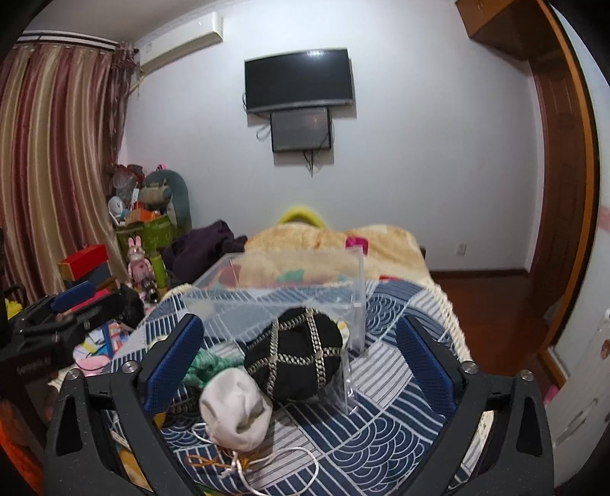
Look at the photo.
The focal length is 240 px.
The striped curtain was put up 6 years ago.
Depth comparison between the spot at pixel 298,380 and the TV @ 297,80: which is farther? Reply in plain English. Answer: The TV @ 297,80, it's more distant.
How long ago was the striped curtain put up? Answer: 6 years ago
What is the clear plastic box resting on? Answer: The clear plastic box is on the blue and white patterned cloth.
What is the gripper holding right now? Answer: Nothing, its jaws are open.
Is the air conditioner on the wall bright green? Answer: No, it's white.
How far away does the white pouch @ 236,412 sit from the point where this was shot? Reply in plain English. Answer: 0.153 m from the camera.
